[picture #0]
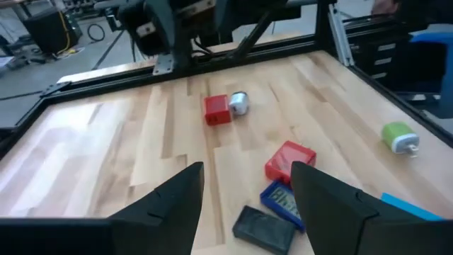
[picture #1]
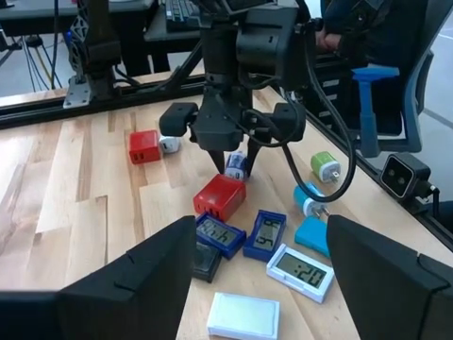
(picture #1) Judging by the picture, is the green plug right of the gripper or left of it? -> right
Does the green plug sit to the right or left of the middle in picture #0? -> right
